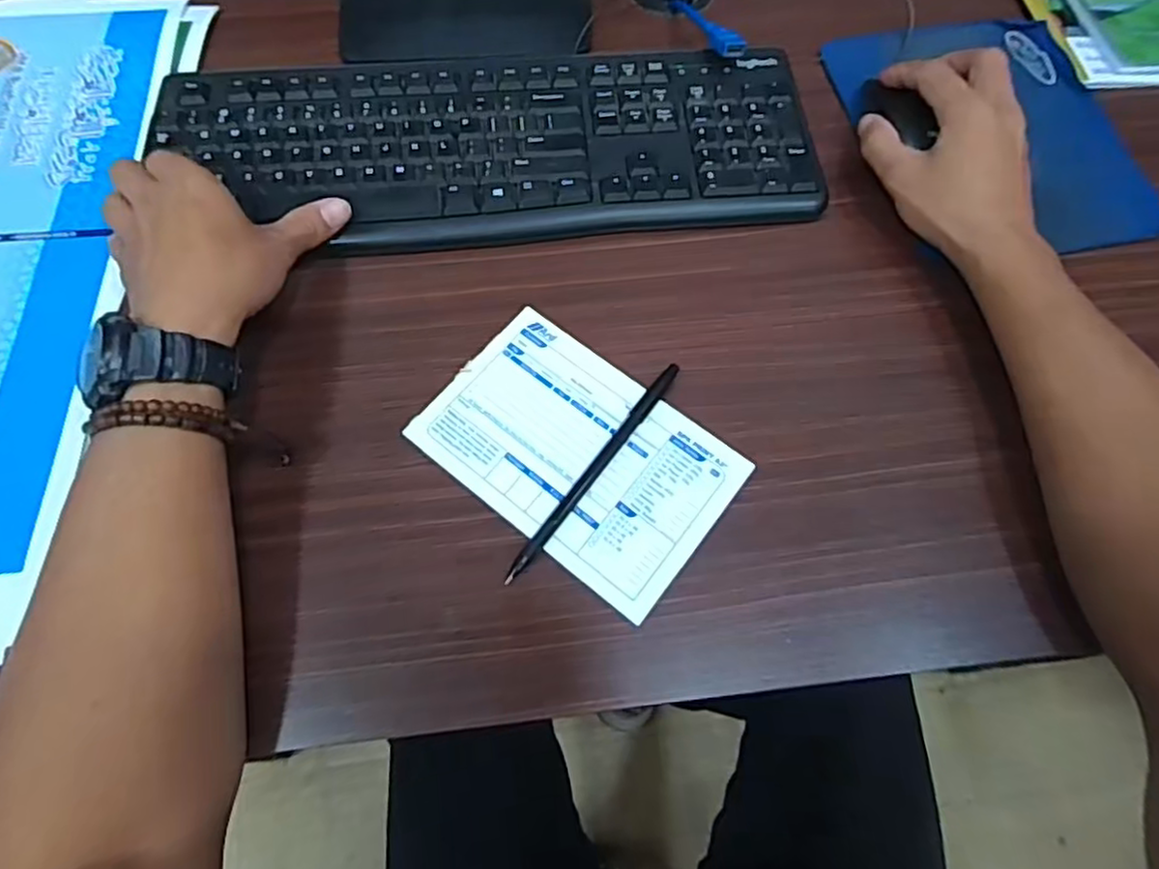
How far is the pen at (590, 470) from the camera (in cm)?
36.7
